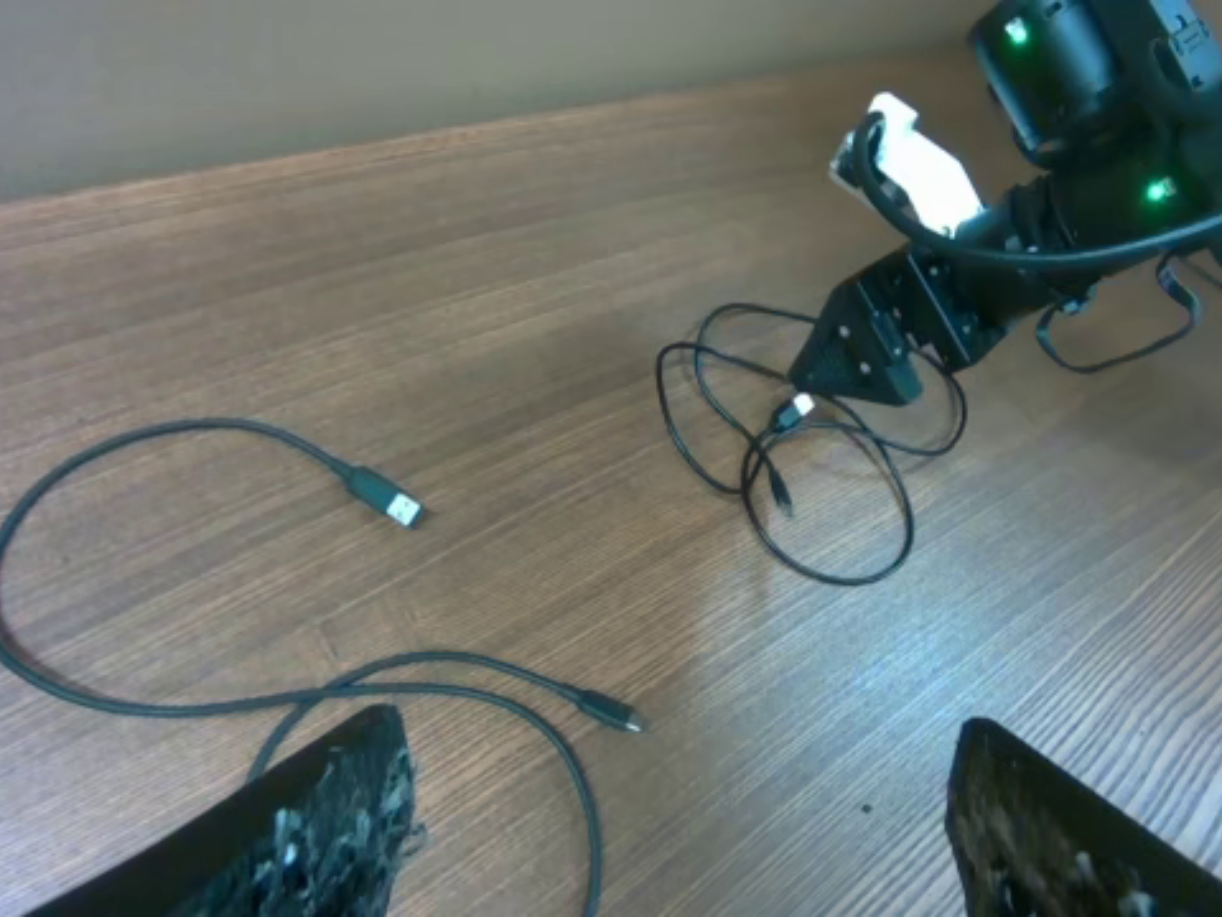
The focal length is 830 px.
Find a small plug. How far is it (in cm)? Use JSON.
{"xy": [370, 485], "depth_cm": 39.4}
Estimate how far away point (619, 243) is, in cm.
54.9
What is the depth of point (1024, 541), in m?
0.527
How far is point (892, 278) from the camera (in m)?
0.399
